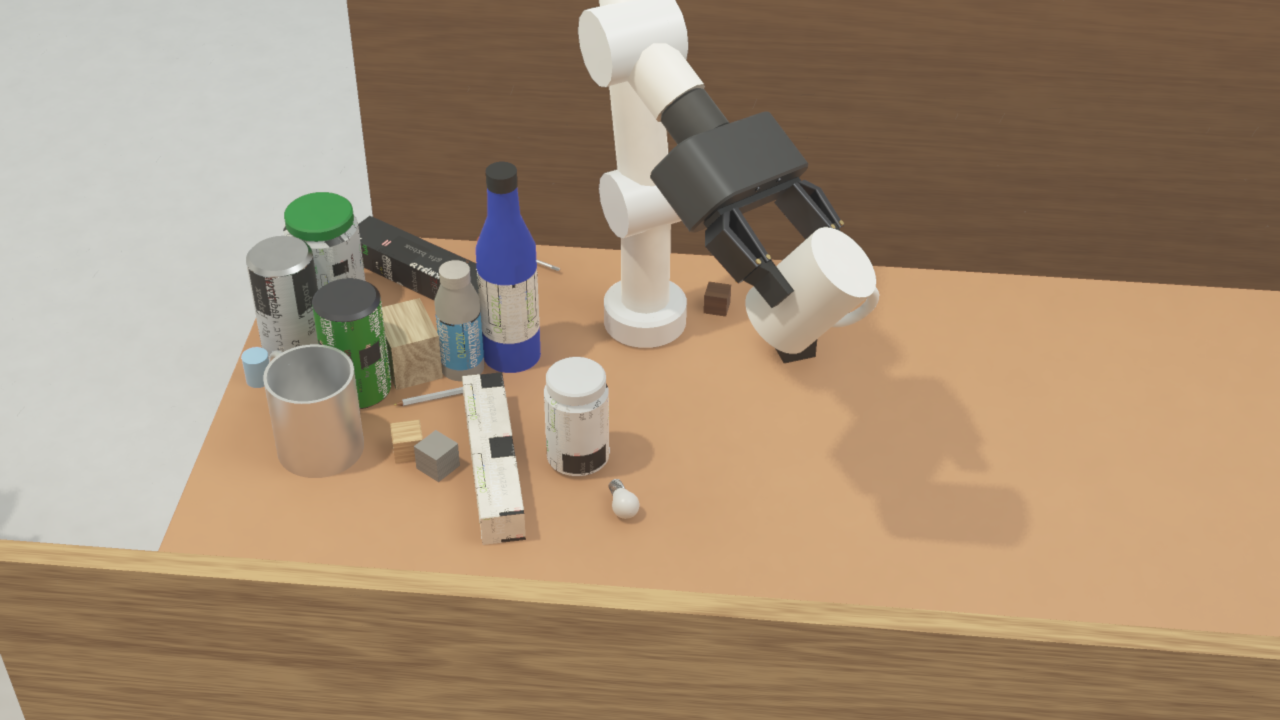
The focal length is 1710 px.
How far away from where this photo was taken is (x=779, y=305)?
139.8 cm

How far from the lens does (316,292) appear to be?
1663mm

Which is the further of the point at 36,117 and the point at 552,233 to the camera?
the point at 36,117

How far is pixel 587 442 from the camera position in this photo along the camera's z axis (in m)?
1.608

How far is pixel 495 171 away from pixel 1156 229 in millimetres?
1039

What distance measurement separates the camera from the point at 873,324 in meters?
1.817

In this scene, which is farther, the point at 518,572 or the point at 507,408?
the point at 507,408

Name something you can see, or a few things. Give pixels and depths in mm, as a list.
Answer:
- can (356, 333): 1645 mm
- box (493, 459): 1607 mm

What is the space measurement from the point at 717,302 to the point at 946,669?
70.4 centimetres

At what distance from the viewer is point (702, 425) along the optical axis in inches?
66.81

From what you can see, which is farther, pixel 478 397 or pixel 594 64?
pixel 478 397

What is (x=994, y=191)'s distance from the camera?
224.6cm

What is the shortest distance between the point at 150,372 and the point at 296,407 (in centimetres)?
161.2

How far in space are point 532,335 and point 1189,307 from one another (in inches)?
27.96

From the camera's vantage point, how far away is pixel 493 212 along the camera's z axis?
1643mm

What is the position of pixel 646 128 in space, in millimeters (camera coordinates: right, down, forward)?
(6, -223, 1643)

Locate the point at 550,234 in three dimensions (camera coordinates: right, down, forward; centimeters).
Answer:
(-12.4, -17.4, 236.4)

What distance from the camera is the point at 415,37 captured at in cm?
217.8
